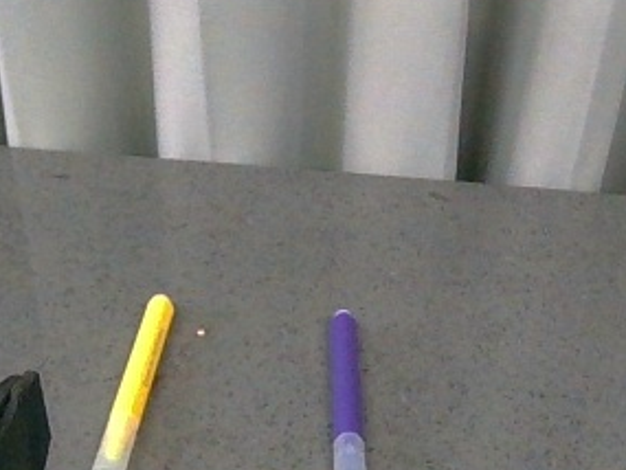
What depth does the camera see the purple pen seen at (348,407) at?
44.2 cm
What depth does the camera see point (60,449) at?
41.9 cm
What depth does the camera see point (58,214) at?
60.5 cm
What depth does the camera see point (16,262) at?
55.3 cm
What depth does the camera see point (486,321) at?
52.4 cm
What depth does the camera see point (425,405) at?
46.0 cm
